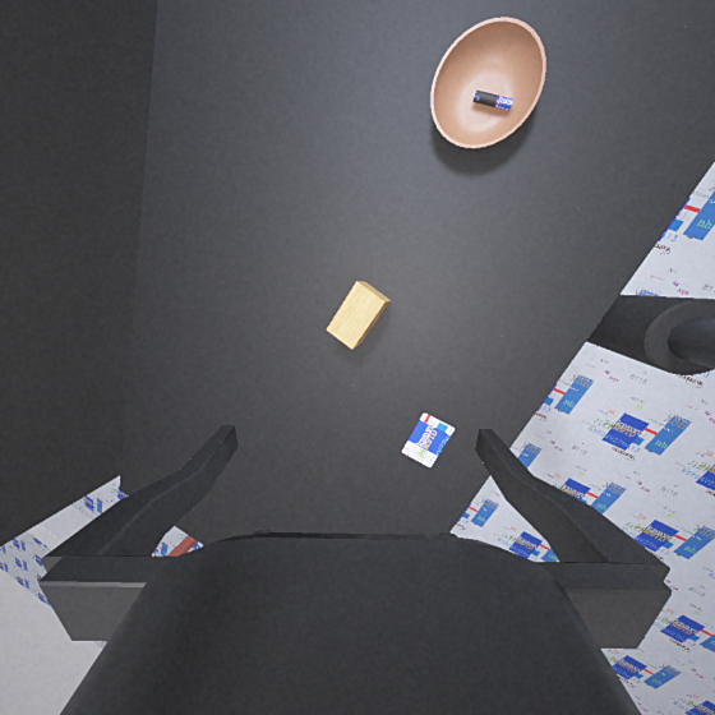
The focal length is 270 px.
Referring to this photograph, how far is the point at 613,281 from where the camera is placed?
0.33 meters

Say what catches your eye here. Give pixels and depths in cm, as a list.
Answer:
- battery (493, 100): 31.0 cm
- bowl (489, 69): 31.3 cm
- block (358, 314): 38.2 cm
- card (428, 439): 45.2 cm

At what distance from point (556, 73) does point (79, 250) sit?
0.75 meters

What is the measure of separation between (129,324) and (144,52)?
496 millimetres

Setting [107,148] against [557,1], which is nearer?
[557,1]

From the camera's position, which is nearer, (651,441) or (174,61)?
(174,61)

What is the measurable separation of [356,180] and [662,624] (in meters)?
2.04

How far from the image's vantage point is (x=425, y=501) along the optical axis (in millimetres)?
483

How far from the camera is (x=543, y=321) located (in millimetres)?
364

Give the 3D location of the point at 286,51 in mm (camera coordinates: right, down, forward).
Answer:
(-97, -419, 370)

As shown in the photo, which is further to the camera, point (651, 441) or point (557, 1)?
point (651, 441)

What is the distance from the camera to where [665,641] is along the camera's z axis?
1156 millimetres

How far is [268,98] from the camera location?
0.39 metres

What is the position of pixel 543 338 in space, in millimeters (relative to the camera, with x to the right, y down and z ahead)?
(254, -25, 369)

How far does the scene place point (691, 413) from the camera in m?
0.93

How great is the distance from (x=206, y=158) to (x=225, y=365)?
0.35 metres

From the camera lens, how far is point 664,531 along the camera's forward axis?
3.448ft

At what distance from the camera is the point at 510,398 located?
40.0 centimetres
